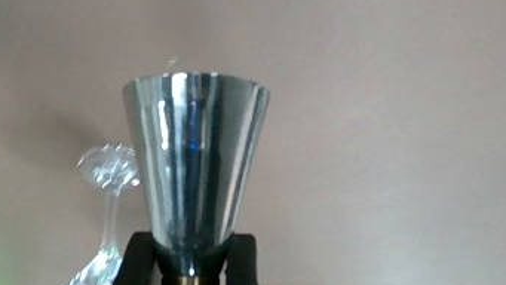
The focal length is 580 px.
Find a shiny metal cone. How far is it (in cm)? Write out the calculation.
Pixel: (195, 120)
Edge pixels: (158, 245), (201, 74)
Span in pixels = sqrt((201 - 158)^2 + (245 - 74)^2) = 176 px
True span ≈ 4.6 cm
Depth = focal length * true span / span in pixels = 580 * 4.6 / 176 = 15.2 cm
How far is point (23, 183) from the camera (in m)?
0.54
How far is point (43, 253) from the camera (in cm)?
64.9
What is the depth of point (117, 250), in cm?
65.6
